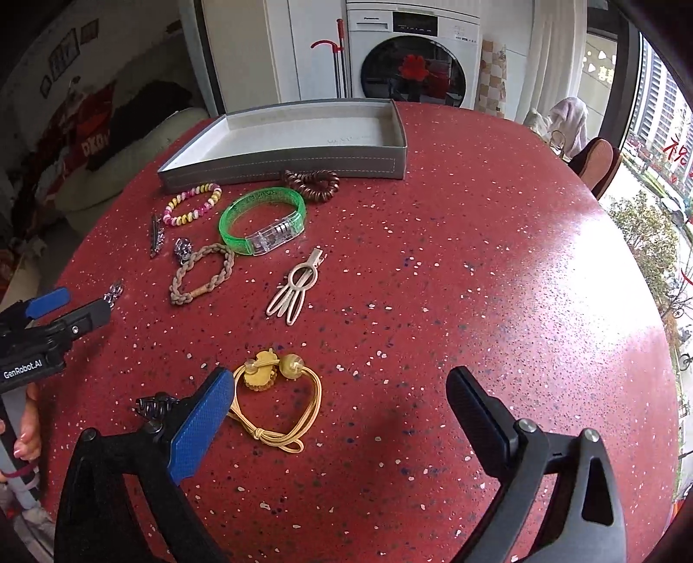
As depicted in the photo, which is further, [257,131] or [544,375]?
[257,131]

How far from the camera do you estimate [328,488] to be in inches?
4.21

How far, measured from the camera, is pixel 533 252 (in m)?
0.18

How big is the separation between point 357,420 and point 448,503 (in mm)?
69

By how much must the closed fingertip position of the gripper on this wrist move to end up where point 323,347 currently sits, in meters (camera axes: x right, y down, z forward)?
(-0.010, -0.007, 0.022)

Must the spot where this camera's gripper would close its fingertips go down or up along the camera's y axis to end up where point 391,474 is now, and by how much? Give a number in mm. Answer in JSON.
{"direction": "down", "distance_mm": 52}

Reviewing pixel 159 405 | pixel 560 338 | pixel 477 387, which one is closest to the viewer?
pixel 477 387

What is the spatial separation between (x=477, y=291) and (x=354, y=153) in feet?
0.54

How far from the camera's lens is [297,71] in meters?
0.95

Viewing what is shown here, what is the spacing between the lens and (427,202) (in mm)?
223

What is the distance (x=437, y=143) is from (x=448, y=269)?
23.0 centimetres

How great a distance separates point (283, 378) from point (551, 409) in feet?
0.54

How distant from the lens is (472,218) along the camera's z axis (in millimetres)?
209

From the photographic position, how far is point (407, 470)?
0.11 m

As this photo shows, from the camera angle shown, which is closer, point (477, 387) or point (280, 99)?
point (477, 387)

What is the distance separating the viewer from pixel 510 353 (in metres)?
0.14

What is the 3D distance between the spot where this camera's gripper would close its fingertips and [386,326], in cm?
4.2

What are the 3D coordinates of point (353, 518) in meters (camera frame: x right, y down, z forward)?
(0.007, 0.109, 0.097)

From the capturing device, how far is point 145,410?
0.10 meters

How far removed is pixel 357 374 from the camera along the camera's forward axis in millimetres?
141

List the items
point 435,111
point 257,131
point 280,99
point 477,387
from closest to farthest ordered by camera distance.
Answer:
point 477,387 → point 257,131 → point 435,111 → point 280,99

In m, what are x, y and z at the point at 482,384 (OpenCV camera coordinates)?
(0.082, 0.051, 0.130)

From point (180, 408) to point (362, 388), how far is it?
9.2 centimetres

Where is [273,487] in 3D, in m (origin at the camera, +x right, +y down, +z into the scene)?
(-0.034, 0.098, 0.108)

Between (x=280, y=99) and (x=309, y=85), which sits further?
(x=309, y=85)

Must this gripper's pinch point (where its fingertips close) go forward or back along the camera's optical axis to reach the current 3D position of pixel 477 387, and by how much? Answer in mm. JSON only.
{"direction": "back", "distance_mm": 43}

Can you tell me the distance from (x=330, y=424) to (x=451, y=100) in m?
2.57
